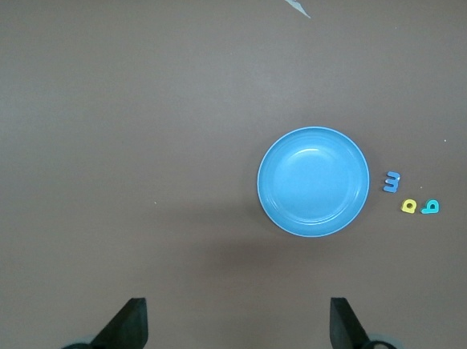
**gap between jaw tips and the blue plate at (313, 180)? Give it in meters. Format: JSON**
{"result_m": 0.421}

